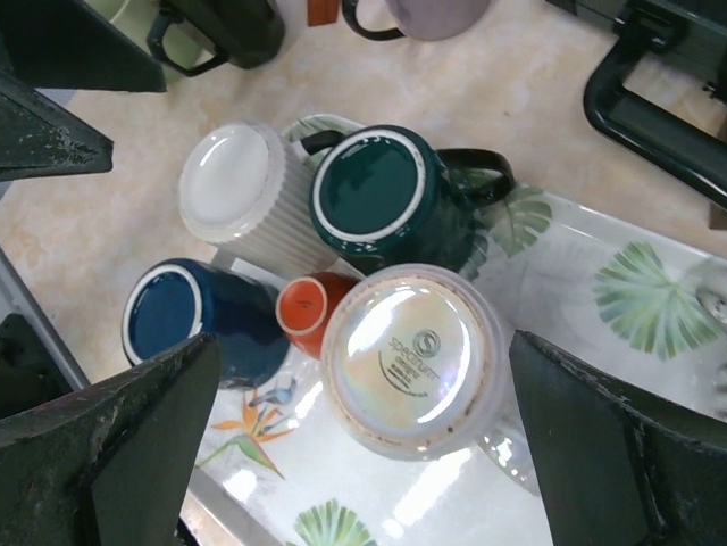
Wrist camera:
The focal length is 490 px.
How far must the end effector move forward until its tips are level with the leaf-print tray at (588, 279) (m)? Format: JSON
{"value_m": 0.114}
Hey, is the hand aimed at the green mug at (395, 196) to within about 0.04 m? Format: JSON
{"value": false}
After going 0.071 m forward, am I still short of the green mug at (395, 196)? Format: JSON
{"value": true}
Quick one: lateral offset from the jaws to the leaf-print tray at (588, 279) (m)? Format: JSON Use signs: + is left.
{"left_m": -0.136}
